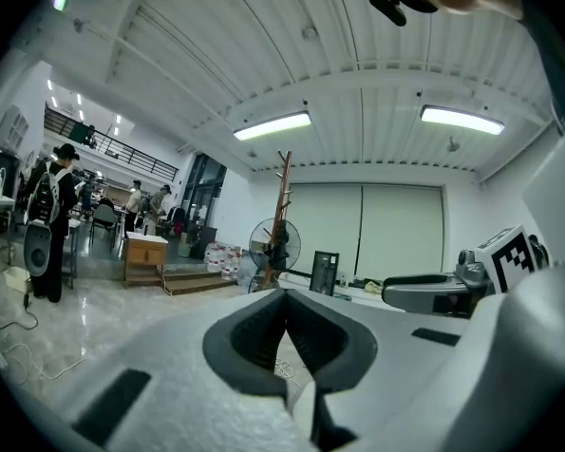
### Range to the spot at pixel x=329, y=200 in cm?
321 centimetres

### Where along the depth axis is the spot at pixel x=345, y=218, counting from the camera in cm?
298 centimetres

### Give me the depth of the spot at pixel x=206, y=164. (Unit: cm)
604 centimetres

### Checking: how far is the spot at pixel x=342, y=207 from my camera right now in cm?
305 centimetres

### Determine the distance from the spot at pixel x=345, y=218 to the spot at pixel x=405, y=178. (Unit: cm)
154 centimetres

### how far is the spot at pixel x=228, y=120 from the spot at pixel x=342, y=207 in real life
(Unit: cm)
284 centimetres

### What distance is the spot at pixel x=412, y=235 from the camera at in cm?
229 centimetres

### Looking at this photo, what's the depth of the spot at pixel x=228, y=120 in cm?
194 centimetres

